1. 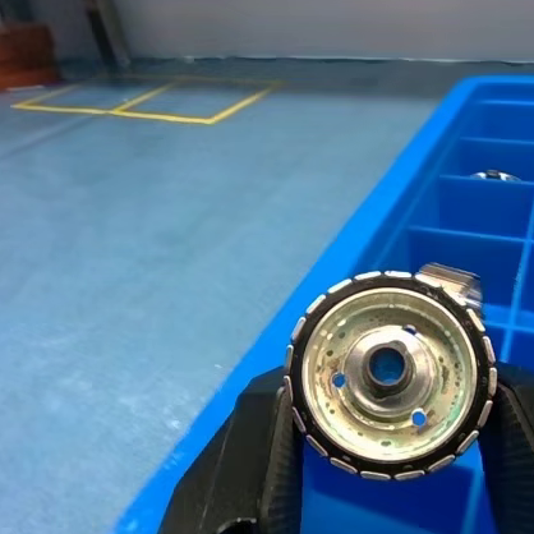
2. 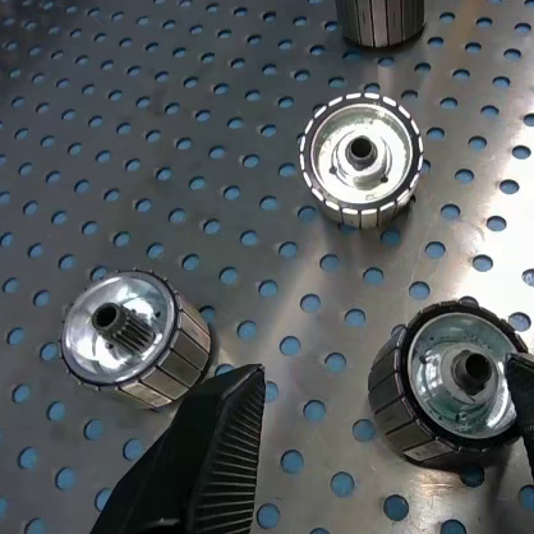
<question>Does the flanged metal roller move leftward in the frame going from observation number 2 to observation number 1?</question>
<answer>no</answer>
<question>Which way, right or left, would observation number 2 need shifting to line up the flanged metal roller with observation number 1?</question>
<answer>right</answer>
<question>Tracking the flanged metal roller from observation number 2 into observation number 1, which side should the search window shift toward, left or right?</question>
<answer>right</answer>
